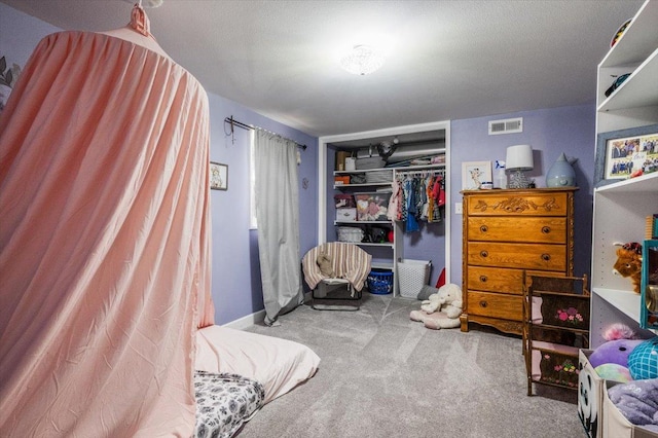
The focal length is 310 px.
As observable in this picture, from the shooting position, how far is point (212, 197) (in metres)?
2.96

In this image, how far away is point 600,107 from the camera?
5.12ft

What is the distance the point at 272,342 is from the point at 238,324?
48.3 inches

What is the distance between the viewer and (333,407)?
183 cm

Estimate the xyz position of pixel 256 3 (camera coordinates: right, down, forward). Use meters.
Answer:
(-0.39, -1.16, 1.66)

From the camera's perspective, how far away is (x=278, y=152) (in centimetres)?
362

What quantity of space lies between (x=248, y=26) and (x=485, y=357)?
2949 mm

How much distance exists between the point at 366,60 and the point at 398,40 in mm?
228

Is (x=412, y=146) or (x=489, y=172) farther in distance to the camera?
(x=412, y=146)

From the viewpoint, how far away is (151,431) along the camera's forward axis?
1.07 meters

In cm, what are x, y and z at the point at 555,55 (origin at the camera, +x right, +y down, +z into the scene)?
(161, -117, 220)

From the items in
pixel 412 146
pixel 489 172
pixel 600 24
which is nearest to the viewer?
pixel 600 24

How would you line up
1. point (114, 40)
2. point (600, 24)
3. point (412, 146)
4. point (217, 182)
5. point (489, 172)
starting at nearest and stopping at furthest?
point (114, 40), point (600, 24), point (217, 182), point (489, 172), point (412, 146)

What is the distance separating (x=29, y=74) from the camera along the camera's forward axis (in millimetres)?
897

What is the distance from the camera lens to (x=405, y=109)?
3.34 meters

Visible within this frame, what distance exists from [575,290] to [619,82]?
1.98 m

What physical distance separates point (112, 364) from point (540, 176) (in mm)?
3984

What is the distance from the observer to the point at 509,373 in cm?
223

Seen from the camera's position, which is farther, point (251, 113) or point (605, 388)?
point (251, 113)

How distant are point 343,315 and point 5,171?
3.20 m

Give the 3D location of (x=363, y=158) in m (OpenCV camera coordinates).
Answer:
(0.54, -0.94, 4.81)

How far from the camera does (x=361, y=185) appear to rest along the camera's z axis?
471 cm

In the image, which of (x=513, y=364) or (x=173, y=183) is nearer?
(x=173, y=183)
